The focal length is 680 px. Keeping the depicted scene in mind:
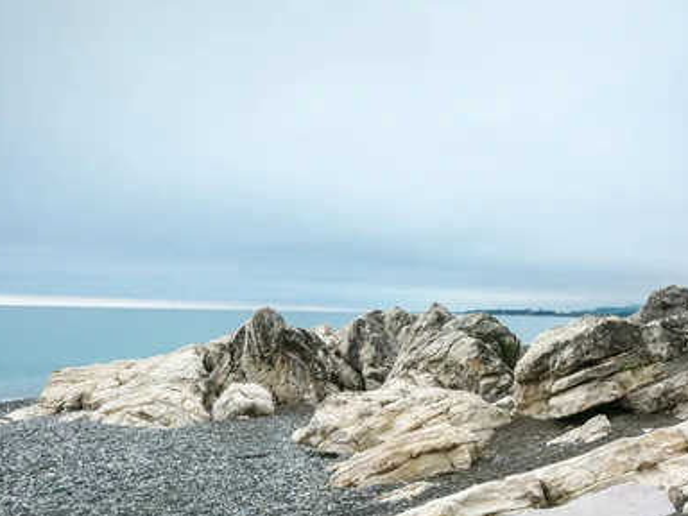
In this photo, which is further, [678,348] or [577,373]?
[678,348]

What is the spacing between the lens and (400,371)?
2848 centimetres

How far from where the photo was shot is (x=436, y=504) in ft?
36.2

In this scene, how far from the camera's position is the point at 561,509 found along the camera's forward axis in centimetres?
1014

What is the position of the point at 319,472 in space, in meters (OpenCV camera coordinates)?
(-0.60, 5.51, 17.75)

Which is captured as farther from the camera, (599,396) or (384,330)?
(384,330)

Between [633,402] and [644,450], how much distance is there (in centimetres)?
517

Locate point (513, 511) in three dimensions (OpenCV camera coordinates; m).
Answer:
(2.69, 4.00, 10.77)

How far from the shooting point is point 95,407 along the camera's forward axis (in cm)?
3222

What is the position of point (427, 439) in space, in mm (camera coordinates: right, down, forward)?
(1974, 4264, 16019)

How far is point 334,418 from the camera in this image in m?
22.3

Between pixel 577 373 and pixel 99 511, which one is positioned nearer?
pixel 99 511

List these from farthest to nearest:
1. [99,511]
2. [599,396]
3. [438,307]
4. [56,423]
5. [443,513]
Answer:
[438,307]
[56,423]
[599,396]
[99,511]
[443,513]

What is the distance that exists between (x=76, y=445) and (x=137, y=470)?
4819 millimetres

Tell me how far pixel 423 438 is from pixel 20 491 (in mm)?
9513

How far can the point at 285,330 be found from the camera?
34.8 meters

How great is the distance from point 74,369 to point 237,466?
22.8m

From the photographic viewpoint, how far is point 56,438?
23676 millimetres

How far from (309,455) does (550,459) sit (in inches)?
320

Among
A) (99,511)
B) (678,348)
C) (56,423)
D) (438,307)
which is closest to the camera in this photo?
(99,511)

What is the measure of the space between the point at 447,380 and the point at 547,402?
27.6 feet

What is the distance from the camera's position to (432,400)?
20.1 metres

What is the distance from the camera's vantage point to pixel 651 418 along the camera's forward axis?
15.6 metres
